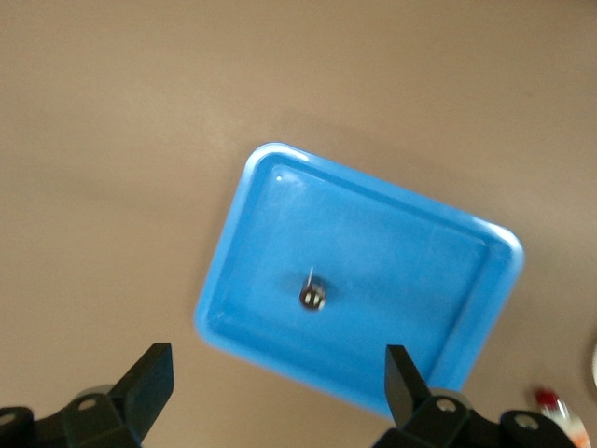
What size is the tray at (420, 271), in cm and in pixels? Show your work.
Actual span ≈ 33.5 cm
Opposite edges: (221, 236), (486, 338)
Apparent span = √((486 − 221)² + (338 − 236)²) = 284 px
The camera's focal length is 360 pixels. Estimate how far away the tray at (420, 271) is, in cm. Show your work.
Distance = focal length × actual span ÷ apparent span = 360 × 33.5 ÷ 284 = 42.5 cm
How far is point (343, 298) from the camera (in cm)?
45.8
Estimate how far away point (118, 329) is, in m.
0.490
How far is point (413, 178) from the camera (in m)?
0.430
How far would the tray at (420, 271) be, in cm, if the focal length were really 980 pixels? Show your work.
Distance = focal length × actual span ÷ apparent span = 980 × 33.5 ÷ 284 = 115.6 cm
